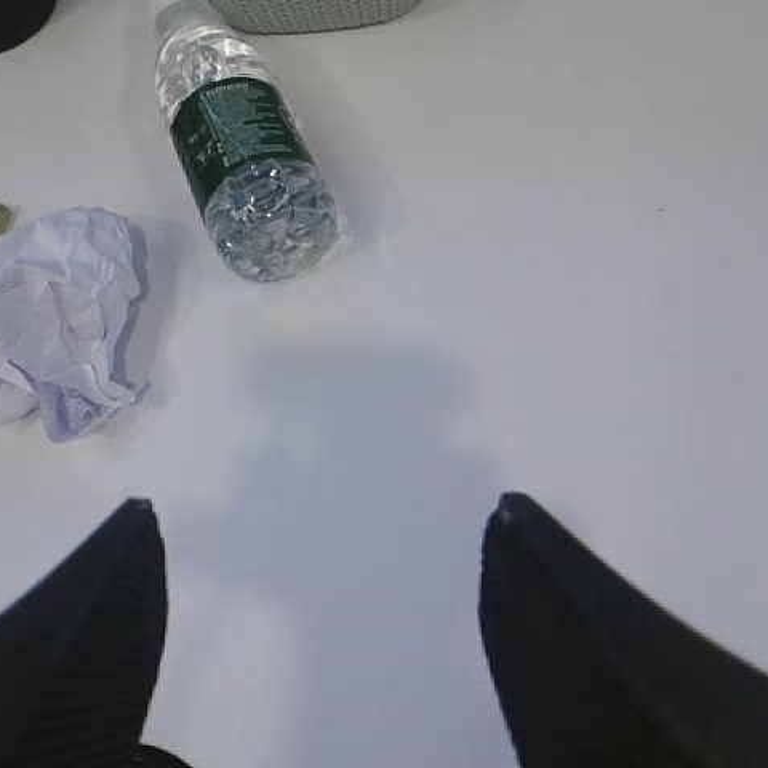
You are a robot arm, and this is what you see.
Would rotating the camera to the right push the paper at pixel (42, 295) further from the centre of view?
Yes.

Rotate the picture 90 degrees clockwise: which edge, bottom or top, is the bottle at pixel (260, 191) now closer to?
Top.

